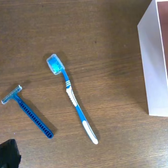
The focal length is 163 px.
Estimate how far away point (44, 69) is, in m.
0.321
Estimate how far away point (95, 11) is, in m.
0.345
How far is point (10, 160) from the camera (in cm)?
8.7
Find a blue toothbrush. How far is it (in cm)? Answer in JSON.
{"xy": [73, 97], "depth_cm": 30.8}
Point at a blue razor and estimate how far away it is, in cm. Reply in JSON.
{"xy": [28, 110], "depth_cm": 30.2}
